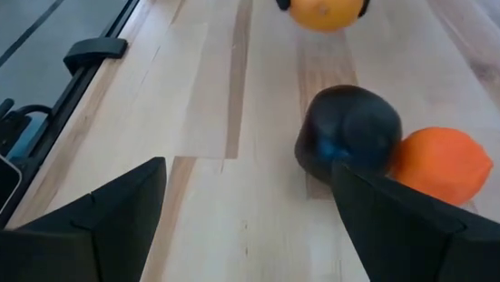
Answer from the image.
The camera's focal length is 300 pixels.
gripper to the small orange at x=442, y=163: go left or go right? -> right
